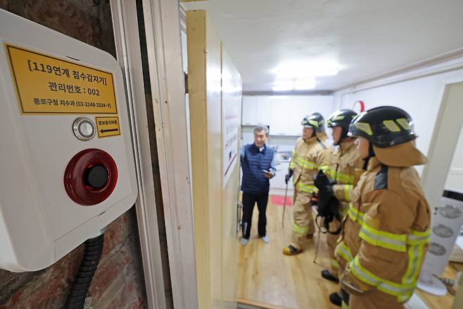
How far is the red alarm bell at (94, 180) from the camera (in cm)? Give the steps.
Edges: (90, 148), (90, 205)
True size ~ 9.1 cm
Size in pixels = 205 - 148 = 57 px
Focal length ~ 170 px
Depth = focal length * true size / size in pixels = 170 * 9.1 / 57 = 27.1 cm
